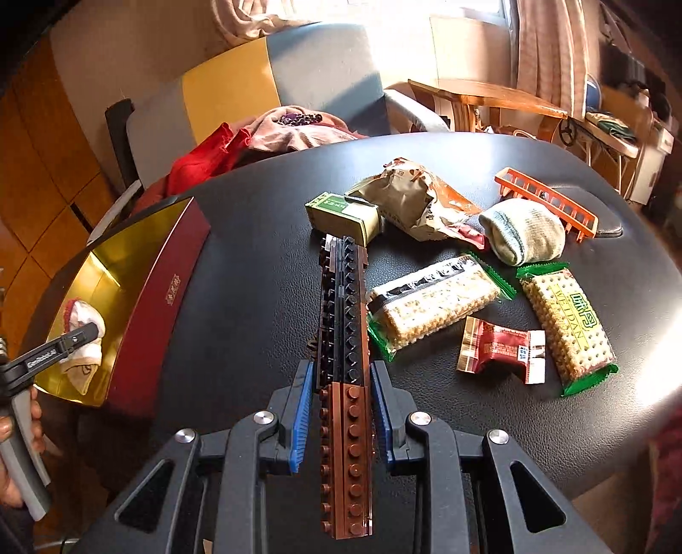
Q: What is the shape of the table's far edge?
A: Curved and rounded
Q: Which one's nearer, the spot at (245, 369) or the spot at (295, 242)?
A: spot at (245, 369)
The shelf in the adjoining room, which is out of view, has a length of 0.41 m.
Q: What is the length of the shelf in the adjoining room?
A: The shelf in the adjoining room is 0.41 m long.
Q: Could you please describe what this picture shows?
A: A gripper holds a brown and black piece built from studded toy bricks above a dark table bearing packaged snacks, a rolled cloth item, a small carton and an open box, with a sofa in the background.
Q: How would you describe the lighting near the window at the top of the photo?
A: Very bright and overexposed
